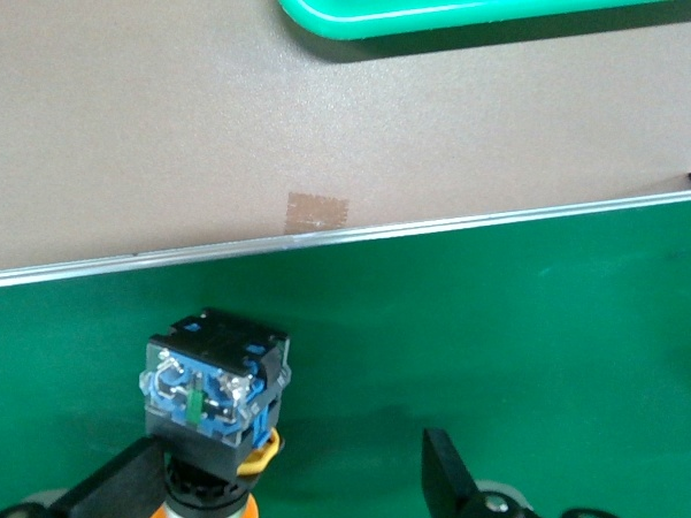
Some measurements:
In the image from the wrist camera, what shift lines the gripper up on the green tray at (344,20)? right: 18 millimeters, up: 159 millimeters
What's the remaining forward stroke to the green tray at (344,20)? approximately 29 millimeters
